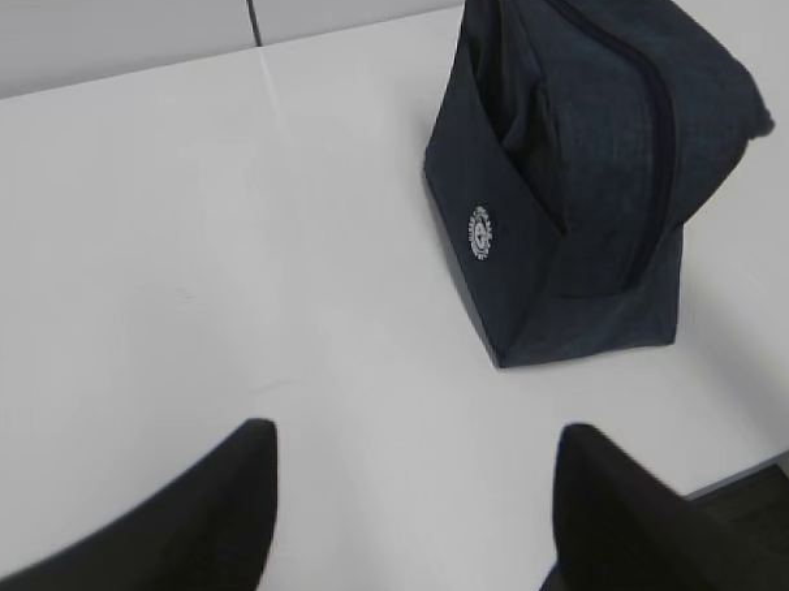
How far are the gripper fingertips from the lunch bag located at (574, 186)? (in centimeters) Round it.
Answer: 22
